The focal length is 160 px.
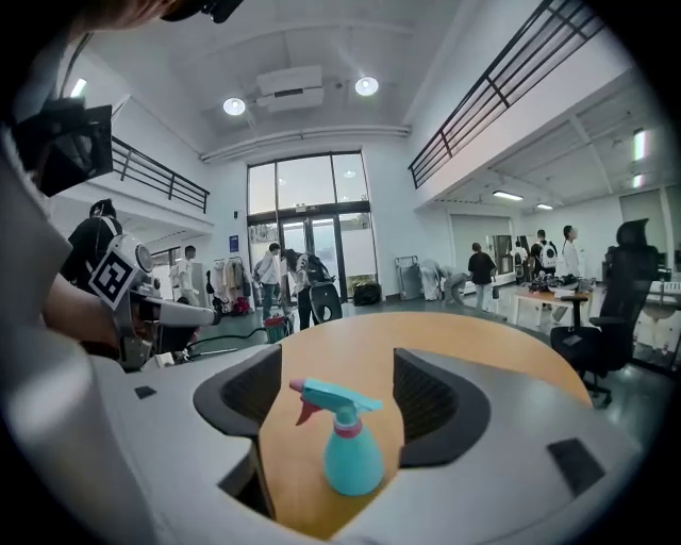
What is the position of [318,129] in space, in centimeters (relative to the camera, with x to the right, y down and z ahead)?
(-44.9, -348.8, 313.2)

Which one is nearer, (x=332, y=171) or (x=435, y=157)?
(x=435, y=157)

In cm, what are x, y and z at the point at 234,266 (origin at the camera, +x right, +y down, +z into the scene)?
(-236.5, -13.3, 333.9)

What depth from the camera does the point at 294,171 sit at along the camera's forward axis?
383.0 centimetres

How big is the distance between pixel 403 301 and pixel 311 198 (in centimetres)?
340.6

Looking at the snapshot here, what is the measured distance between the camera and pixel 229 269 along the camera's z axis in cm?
327.4

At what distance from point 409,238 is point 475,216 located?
97.25 inches

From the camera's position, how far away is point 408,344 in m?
0.488

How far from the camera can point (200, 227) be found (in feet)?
10.626

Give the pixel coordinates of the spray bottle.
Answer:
(345, 448)

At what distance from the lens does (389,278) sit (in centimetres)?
377.9

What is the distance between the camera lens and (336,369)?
15.95 inches

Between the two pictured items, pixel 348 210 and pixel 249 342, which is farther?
pixel 348 210

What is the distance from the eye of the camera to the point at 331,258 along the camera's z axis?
3.933 m

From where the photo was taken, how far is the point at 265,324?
1.874 meters

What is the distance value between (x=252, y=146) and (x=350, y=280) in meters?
4.353

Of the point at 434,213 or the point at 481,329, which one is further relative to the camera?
the point at 434,213

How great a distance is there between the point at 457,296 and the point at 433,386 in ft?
12.757
